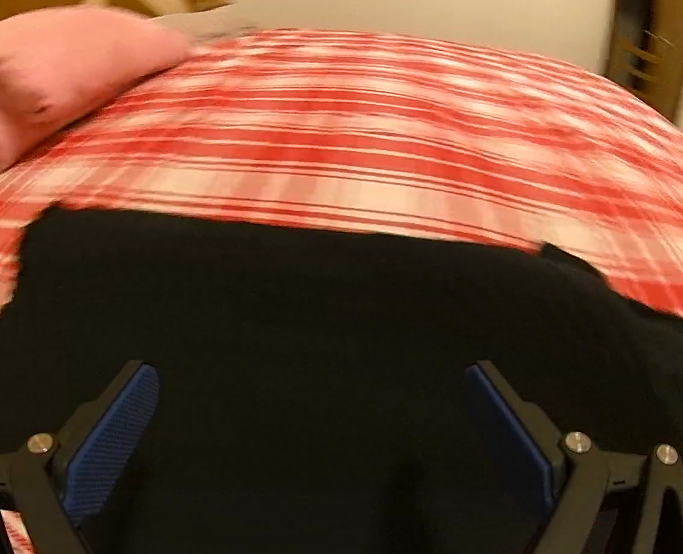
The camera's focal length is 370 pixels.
Prompt: the depth at the point at (571, 117)?
(A) 49 centimetres (B) 142 centimetres (C) 242 centimetres (D) 84 centimetres
Response: (A)

Prompt: Which of the point at (276, 36) and the point at (443, 57) is at the greater distance from the camera?
(A) the point at (443, 57) (B) the point at (276, 36)
Response: (B)

Prompt: Estimate the camera's range to the point at (42, 92).
(A) 28 centimetres (B) 43 centimetres
Response: (A)

Prompt: What is the distance between the point at (411, 75) and the point at (571, 117), measured point to point?
(A) 51 centimetres (B) 29 centimetres (C) 90 centimetres (D) 158 centimetres
Response: (B)

